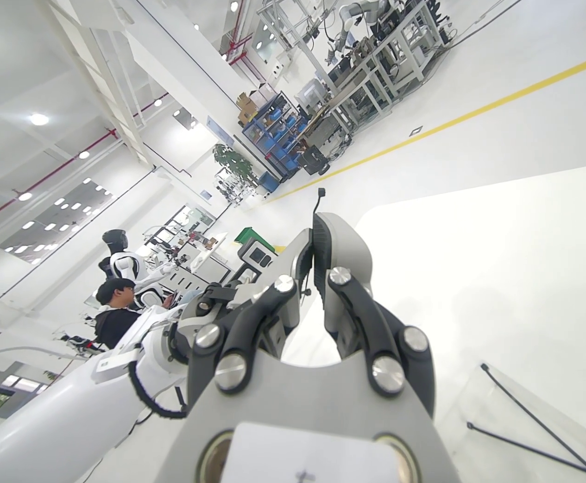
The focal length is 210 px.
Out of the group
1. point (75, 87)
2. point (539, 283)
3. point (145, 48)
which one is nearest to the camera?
point (539, 283)

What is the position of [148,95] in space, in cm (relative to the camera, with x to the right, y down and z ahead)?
(-368.4, -381.6, 543.8)

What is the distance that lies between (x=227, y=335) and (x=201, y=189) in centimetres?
690.6

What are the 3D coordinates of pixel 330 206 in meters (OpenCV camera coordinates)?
(0.463, -0.431, 2.418)

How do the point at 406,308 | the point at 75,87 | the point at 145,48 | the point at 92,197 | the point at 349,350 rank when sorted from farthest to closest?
the point at 92,197 → the point at 75,87 → the point at 145,48 → the point at 406,308 → the point at 349,350

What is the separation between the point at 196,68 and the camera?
374.6 cm

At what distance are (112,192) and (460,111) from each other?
759.4 cm

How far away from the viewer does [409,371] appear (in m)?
0.06

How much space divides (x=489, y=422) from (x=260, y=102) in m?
4.78

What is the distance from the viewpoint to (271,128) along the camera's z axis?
410.4cm

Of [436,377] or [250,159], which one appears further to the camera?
[250,159]

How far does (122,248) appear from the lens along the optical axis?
2404mm

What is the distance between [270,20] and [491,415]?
4589mm

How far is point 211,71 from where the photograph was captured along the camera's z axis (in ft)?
12.52

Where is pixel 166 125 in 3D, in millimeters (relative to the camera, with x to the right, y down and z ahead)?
(-3456, -3250, 5850)

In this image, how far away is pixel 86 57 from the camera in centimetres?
388.6

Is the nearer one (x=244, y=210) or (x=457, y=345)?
(x=457, y=345)

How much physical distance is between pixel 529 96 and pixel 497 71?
720 mm

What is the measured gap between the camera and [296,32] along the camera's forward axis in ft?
10.17

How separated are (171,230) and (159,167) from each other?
189.4 centimetres

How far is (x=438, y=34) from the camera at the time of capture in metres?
2.71

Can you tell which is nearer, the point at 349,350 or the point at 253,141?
the point at 349,350

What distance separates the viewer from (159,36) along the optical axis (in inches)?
138.20
